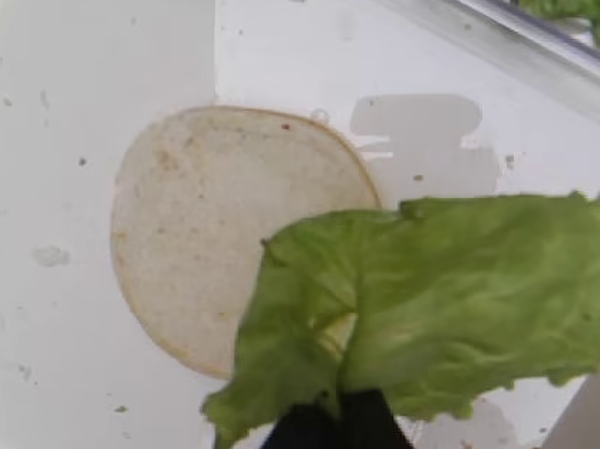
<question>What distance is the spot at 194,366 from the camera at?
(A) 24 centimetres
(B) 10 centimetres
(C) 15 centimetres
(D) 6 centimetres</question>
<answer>(A)</answer>
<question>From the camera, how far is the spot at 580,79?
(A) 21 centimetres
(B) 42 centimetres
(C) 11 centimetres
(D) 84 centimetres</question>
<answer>(A)</answer>
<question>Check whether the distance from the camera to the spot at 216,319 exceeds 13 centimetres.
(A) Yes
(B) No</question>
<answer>(A)</answer>
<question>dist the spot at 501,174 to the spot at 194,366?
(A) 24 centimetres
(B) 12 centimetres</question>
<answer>(B)</answer>
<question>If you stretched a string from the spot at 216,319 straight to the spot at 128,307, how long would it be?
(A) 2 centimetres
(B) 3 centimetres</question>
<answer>(B)</answer>
